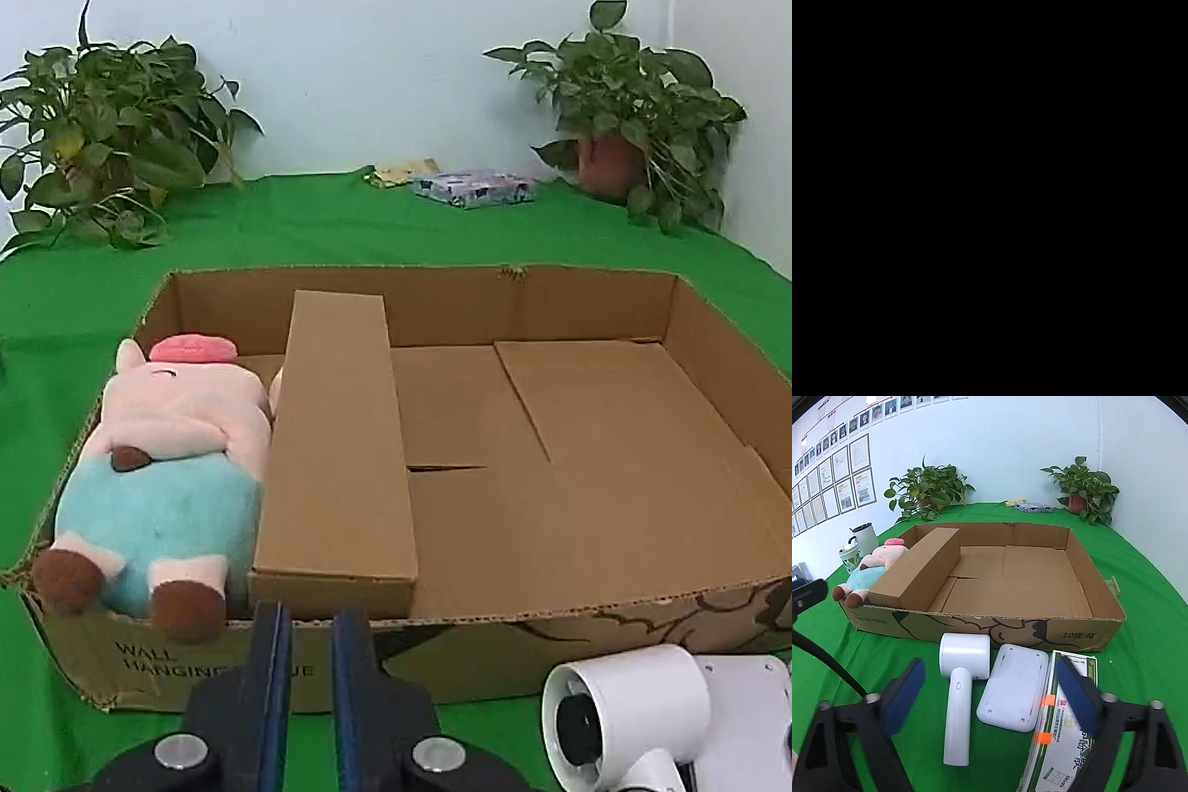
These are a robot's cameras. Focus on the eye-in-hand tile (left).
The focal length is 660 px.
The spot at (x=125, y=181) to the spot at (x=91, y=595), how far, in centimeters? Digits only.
87.3
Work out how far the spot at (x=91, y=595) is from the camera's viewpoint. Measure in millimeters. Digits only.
206
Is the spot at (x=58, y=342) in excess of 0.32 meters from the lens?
yes
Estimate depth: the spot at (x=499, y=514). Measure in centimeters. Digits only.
39.0
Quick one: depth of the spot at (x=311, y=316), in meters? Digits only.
0.412
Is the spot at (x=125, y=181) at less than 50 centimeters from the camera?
no
